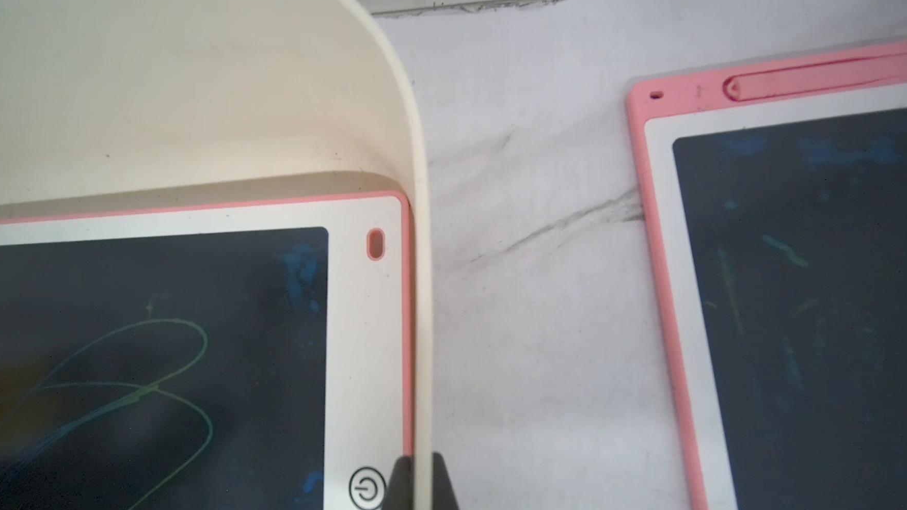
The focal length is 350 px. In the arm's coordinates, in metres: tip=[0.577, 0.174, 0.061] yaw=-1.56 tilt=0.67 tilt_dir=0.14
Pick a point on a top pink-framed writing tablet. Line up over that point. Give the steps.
Top pink-framed writing tablet: pixel (781, 153)
Where the gripper would land: (420, 474)
Offset right in the picture ≈ 0.123 m
Offset up in the picture ≈ 0.094 m
Picture right, in the arm's axes = (cos(yaw), sin(yaw)) = (cos(-1.56), sin(-1.56)) = (0.011, -1.000)
Picture up, in the arm's axes = (-sin(yaw), cos(yaw)) = (1.000, 0.011)
Move = offset right × picture right + offset up × picture up = 0.123 × (0.011, -1.000) + 0.094 × (1.000, 0.011) = (0.095, -0.122) m
New position = tip + move = (0.577, 0.174) + (0.095, -0.122) = (0.672, 0.052) m
Distance to move = √(0.095² + (-0.122)²) = 0.155 m
Already lined up (within 0.02 m)? 0.155 ≥ 0.02, so no
